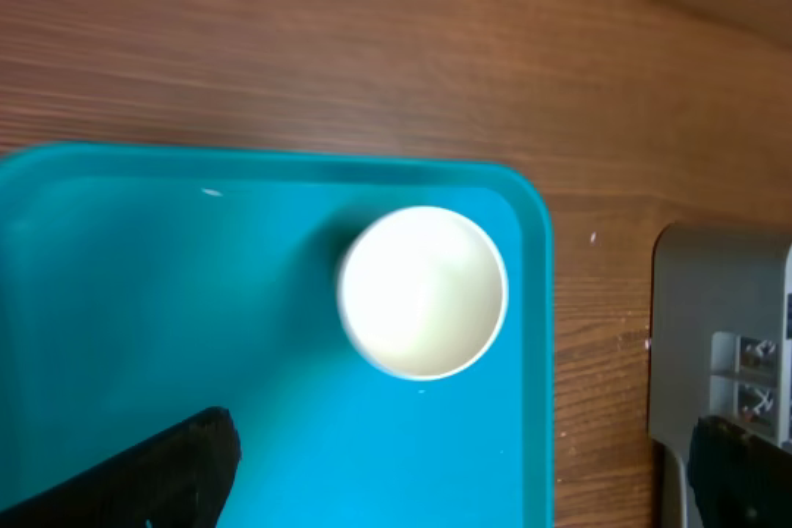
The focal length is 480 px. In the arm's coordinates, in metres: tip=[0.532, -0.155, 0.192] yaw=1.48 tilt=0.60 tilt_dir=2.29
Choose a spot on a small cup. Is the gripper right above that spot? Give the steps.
Small cup: at (423, 283)
Spot straight below the gripper: (348, 338)
Gap right in the image ≈ 0.033 m
Gap up in the image ≈ 0.021 m
Image right, in the arm's axes = (cos(yaw), sin(yaw)) = (cos(1.48), sin(1.48)) = (0.091, 0.996)
Image up, in the arm's axes = (-sin(yaw), cos(yaw)) = (-0.996, 0.091)
Move = gap right × image right + gap up × image up = 0.033 × (0.091, 0.996) + 0.021 × (-0.996, 0.091) = (-0.018, 0.035) m
New position = tip + move = (0.532, -0.155) + (-0.018, 0.035) = (0.514, -0.120) m
Length of the move = √((-0.018)² + 0.035²) = 0.039 m
Lined up (within 0.02 m)? 0.039 ≥ 0.02, so no
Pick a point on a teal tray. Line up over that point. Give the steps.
Teal tray: at (172, 244)
Spot straight below the gripper: (348, 338)
Gap right in the image ≈ -0.072 m
Gap up in the image ≈ 0.037 m
Image right, in the arm's axes = (cos(yaw), sin(yaw)) = (cos(1.48), sin(1.48)) = (0.091, 0.996)
Image up, in the arm's axes = (-sin(yaw), cos(yaw)) = (-0.996, 0.091)
Move = gap right × image right + gap up × image up = -0.072 × (0.091, 0.996) + 0.037 × (-0.996, 0.091) = (-0.043, -0.068) m
New position = tip + move = (0.532, -0.155) + (-0.043, -0.068) = (0.489, -0.223) m
Length of the move = √((-0.043)² + (-0.068)²) = 0.080 m
Lined up before moving (within 0.02 m)? 0.080 ≥ 0.02, so no
